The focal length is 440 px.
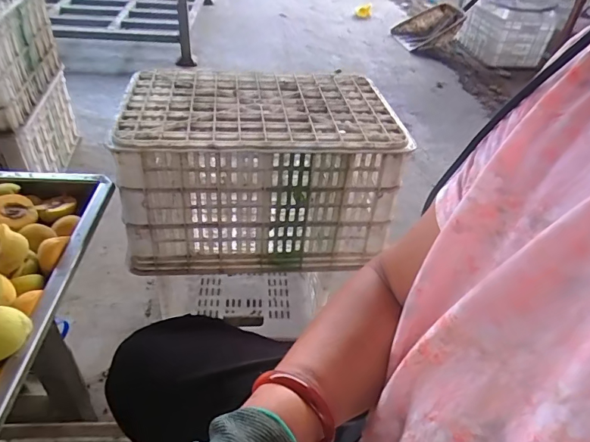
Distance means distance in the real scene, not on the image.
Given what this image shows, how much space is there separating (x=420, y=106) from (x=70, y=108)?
141.1cm

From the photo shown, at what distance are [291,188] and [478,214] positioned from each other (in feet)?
1.615

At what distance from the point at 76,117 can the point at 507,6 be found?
231.7 cm

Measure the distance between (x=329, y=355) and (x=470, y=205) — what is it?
0.476 feet

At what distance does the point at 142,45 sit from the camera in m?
2.086

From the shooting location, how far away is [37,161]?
4.059 feet

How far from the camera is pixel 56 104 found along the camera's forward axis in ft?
4.640

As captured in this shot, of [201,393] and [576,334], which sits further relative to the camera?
[201,393]

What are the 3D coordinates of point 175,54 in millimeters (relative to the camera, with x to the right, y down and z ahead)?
(-607, -846, 2193)

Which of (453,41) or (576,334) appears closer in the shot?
(576,334)

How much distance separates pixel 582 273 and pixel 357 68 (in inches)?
88.02

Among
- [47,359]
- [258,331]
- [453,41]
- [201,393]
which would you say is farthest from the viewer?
[453,41]

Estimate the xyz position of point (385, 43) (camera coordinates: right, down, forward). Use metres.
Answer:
(0.521, -1.031, 2.559)

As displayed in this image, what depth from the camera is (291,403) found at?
0.950 feet

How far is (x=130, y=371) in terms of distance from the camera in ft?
1.718

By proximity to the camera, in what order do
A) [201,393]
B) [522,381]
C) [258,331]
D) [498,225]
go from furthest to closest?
1. [258,331]
2. [201,393]
3. [498,225]
4. [522,381]

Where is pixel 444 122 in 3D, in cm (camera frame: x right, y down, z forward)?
(62.0, -41.2, 184.7)

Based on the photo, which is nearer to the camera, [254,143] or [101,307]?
[254,143]

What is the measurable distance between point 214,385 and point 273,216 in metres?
0.335

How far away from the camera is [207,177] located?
0.710 metres

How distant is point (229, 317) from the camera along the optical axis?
3.437ft

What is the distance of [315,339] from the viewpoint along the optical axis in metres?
0.341

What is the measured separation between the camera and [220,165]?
69.6cm
